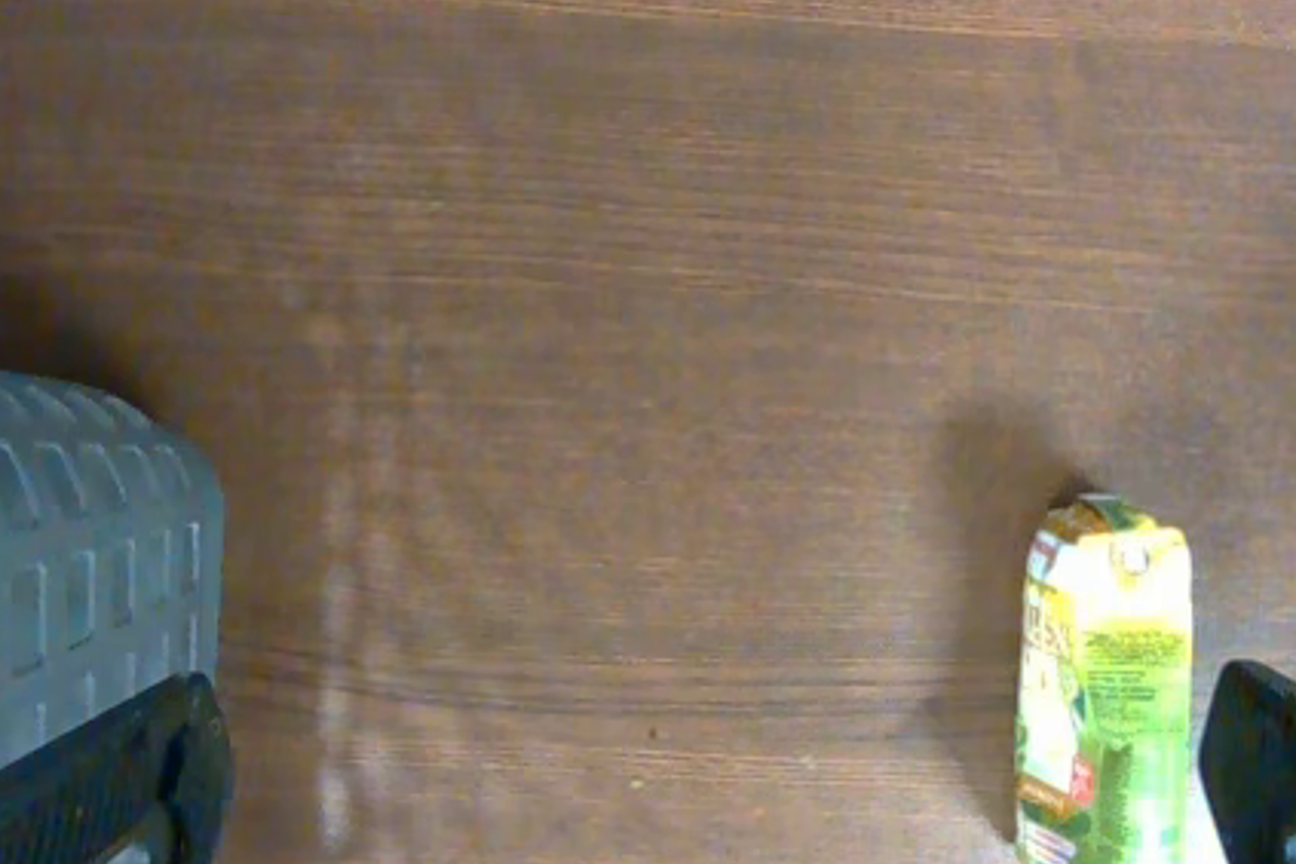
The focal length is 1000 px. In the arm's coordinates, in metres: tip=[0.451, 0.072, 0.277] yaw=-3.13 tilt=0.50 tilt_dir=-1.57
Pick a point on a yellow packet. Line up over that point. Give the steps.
Yellow packet: pixel (1104, 663)
Where the gripper would land: (720, 495)
Gap right in the image ≈ 0.126 m
Gap up in the image ≈ -0.049 m
Image right, in the arm's axes = (cos(yaw), sin(yaw)) = (cos(-3.13), sin(-3.13)) = (-1.000, -0.012)
Image up, in the arm's axes = (-sin(yaw), cos(yaw)) = (0.012, -1.000)
Move = gap right × image right + gap up × image up = 0.126 × (-1.000, -0.012) + (-0.049) × (0.012, -1.000) = (-0.127, 0.047) m
Target = tip + move = (0.451, 0.072) + (-0.127, 0.047) = (0.324, 0.119) m
Distance to move = √((-0.127)² + 0.047²) = 0.135 m
Lined up already (within 0.02 m)? 0.135 ≥ 0.02, so no
